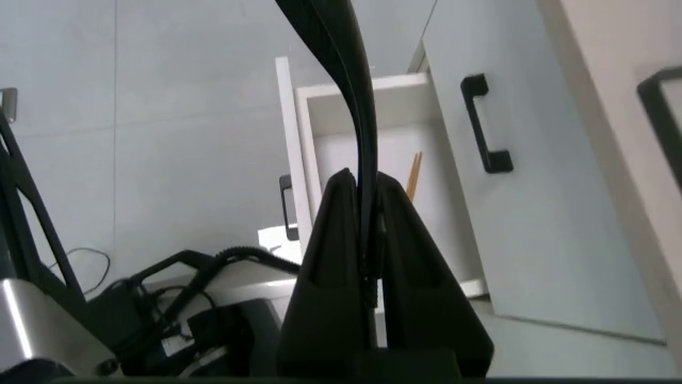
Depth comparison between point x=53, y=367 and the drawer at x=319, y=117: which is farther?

the drawer at x=319, y=117

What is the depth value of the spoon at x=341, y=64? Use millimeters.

roughly 101 millimeters

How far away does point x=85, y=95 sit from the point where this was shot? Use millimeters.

roughly 1043 millimeters

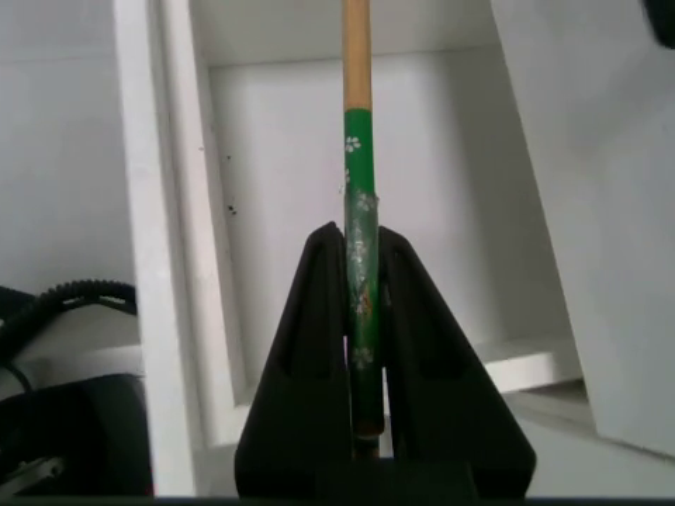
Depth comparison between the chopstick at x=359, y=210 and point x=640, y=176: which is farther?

point x=640, y=176

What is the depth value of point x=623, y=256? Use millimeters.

roughly 195 millimeters

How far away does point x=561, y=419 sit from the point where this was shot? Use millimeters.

roughly 260 millimeters

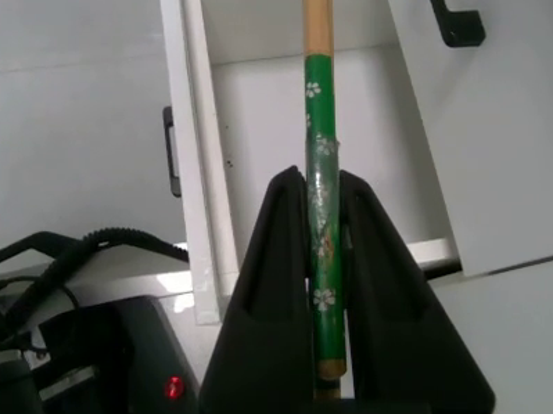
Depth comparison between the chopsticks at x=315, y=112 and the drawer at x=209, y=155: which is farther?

the drawer

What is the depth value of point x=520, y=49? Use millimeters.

roughly 238 millimeters

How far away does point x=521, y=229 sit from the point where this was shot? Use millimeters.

roughly 265 millimeters

